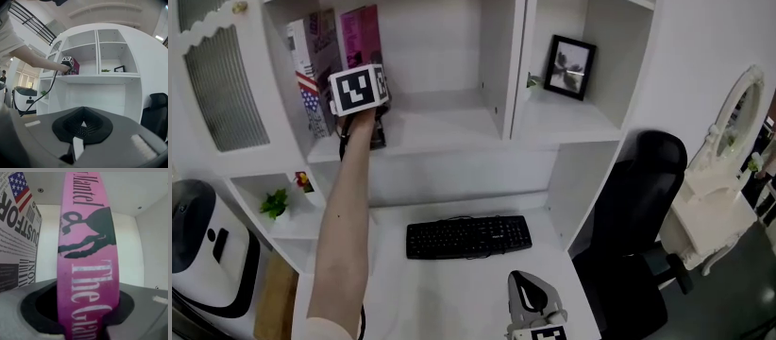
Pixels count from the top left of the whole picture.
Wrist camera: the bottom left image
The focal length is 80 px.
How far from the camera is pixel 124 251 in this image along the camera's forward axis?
0.775 ft

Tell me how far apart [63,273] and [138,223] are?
1.085 feet

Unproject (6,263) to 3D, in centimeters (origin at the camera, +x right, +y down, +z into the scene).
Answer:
(-9.1, 1.4, 6.6)

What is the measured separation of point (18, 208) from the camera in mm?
69

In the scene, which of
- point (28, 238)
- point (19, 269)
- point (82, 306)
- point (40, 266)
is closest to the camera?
point (82, 306)

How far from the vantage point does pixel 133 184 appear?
11.9 cm

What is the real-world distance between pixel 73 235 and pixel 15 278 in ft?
0.34

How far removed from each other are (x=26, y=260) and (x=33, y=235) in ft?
0.20

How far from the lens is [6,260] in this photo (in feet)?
0.21

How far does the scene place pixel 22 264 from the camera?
0.335ft

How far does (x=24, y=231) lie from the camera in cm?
9.9

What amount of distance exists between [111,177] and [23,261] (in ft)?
0.79

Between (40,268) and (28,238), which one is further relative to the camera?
(40,268)

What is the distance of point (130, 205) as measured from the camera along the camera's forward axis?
198 mm

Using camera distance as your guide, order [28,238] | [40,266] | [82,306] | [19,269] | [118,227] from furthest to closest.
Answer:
[118,227] > [40,266] > [28,238] > [19,269] > [82,306]

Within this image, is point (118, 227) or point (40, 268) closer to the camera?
point (40, 268)

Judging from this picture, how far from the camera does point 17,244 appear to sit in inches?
3.37

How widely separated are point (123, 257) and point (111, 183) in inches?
8.23

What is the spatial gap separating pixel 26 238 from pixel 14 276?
2.68 inches

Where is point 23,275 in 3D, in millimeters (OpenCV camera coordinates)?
(-101, 38, 106)

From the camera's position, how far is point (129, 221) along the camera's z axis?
0.822 feet

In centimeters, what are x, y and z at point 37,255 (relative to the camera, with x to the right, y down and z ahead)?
(-11.6, 0.1, 17.2)
